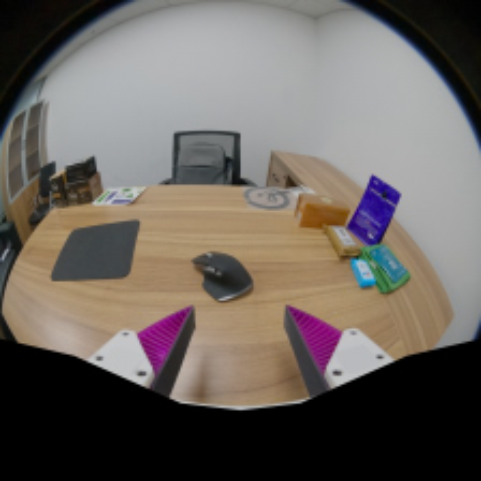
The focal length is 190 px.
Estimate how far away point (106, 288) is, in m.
0.29
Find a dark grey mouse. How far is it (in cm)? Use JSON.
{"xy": [224, 278], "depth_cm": 31.4}
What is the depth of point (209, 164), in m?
0.98
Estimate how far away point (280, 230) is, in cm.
49.1
